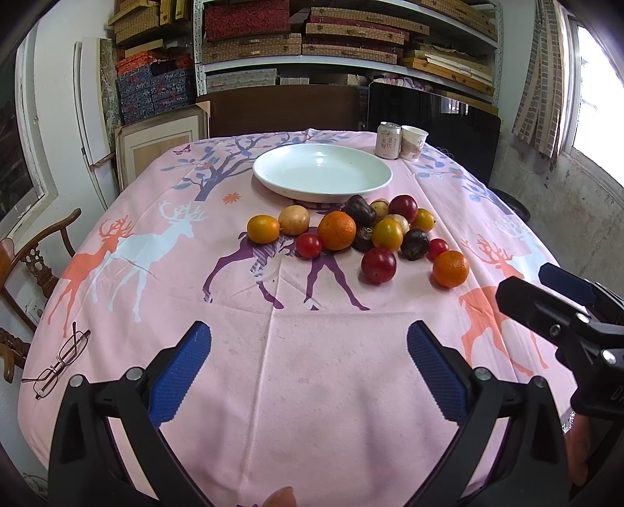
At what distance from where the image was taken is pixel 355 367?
0.185 metres

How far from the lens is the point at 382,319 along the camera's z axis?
0.722ft

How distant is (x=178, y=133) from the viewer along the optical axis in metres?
1.053

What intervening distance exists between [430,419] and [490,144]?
1722 millimetres

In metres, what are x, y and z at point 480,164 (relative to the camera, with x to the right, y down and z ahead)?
(1.152, -0.620, 1.215)

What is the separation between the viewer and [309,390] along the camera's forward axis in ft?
0.556

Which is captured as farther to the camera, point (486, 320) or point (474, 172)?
point (474, 172)

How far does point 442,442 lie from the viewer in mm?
125

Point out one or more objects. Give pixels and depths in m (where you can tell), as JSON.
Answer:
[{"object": "empty white plate", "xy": [322, 172], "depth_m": 0.457}, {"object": "wooden chair", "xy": [35, 257]}, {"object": "red plum", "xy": [378, 264], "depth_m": 0.240}, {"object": "drink can", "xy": [388, 140], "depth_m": 0.523}, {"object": "paper cup", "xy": [414, 142], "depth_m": 0.514}]

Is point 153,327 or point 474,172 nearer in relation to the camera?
point 153,327

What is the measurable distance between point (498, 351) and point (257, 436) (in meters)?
0.243

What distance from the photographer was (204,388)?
16.4cm

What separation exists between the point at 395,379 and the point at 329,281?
125 mm

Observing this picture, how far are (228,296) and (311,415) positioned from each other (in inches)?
5.67

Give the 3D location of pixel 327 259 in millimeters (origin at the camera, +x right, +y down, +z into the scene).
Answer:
(22, 3, 284)

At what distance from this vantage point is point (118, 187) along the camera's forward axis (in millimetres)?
1172

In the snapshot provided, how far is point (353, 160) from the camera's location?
0.487m

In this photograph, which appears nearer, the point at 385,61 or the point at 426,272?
the point at 426,272
